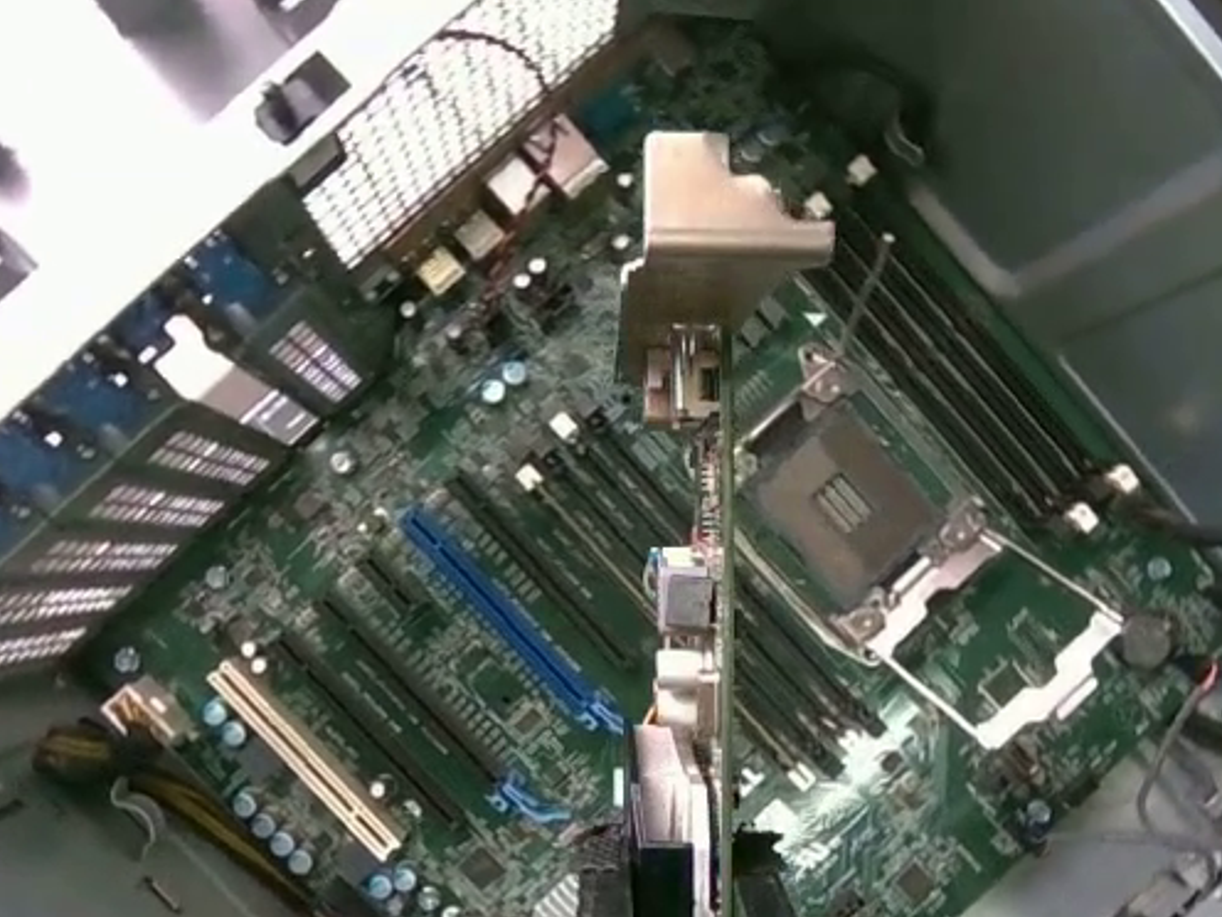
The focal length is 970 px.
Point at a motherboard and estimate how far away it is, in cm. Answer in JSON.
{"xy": [402, 652], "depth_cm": 33.8}
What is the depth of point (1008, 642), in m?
0.355
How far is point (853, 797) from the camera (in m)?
0.351
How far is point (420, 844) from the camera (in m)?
0.339
